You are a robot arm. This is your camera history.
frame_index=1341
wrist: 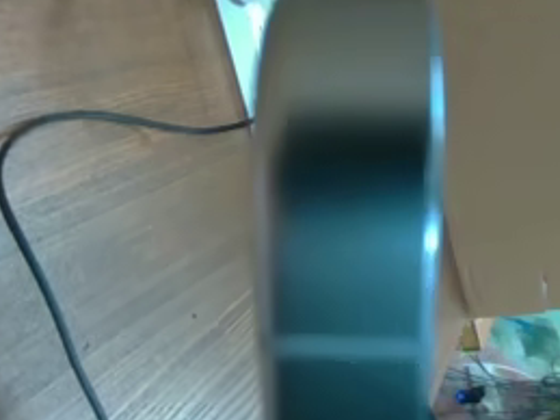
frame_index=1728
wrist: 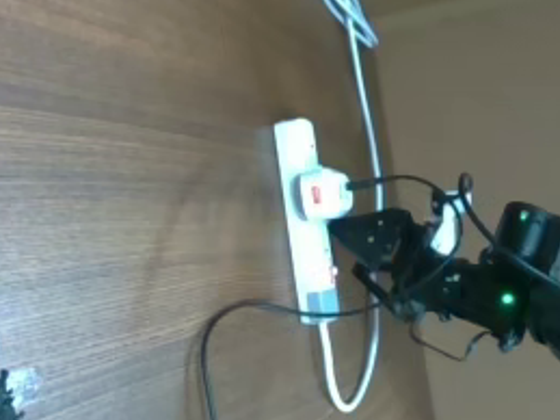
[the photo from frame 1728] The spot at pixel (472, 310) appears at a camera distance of 66.1 centimetres.
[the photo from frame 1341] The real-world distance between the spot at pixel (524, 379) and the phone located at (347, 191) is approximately 276.0 centimetres.
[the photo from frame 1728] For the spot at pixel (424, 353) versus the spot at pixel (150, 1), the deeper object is the spot at pixel (424, 353).
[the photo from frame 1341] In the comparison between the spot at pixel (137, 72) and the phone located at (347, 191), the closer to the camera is the phone located at (347, 191).
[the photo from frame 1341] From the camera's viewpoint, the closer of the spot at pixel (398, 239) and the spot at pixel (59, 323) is the spot at pixel (398, 239).
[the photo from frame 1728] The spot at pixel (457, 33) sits 102.1 centimetres from the camera.
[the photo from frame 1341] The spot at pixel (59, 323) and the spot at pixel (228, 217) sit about 16.1 centimetres from each other.
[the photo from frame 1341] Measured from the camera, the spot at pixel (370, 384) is 5.9 centimetres away.
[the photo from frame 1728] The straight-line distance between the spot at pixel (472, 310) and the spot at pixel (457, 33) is 51.7 centimetres.
